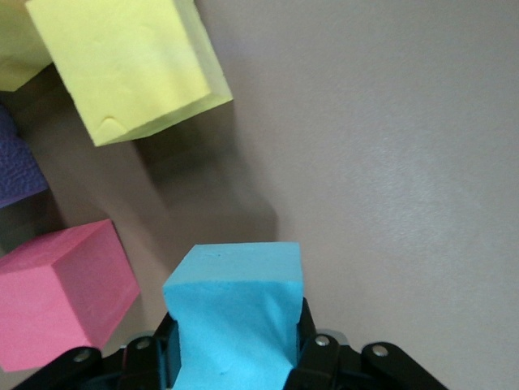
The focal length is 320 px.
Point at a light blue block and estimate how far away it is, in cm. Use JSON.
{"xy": [233, 296], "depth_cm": 12.7}
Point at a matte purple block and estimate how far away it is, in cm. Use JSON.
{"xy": [22, 180], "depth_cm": 18.5}
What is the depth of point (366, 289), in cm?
21.4
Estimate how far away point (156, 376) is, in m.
0.09
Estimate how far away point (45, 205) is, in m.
0.21
